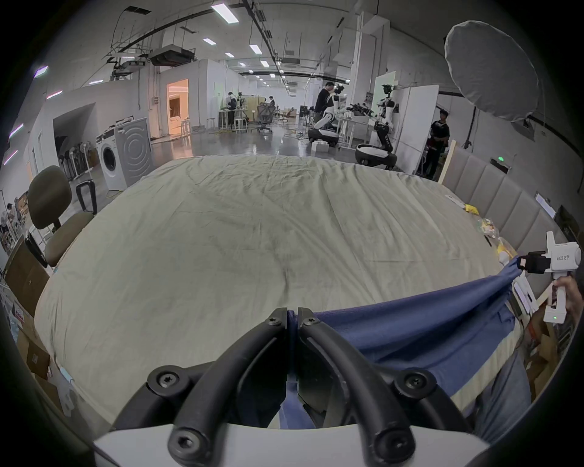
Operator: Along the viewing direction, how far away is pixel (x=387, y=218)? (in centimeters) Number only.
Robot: 49.5
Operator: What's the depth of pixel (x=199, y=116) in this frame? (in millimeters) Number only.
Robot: 4915
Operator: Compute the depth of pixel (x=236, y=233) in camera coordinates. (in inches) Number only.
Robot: 15.0
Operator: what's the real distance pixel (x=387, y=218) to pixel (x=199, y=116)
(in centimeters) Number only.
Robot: 725.9
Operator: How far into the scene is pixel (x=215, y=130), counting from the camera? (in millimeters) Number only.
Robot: 4926
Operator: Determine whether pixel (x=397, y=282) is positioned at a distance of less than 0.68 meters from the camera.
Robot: yes
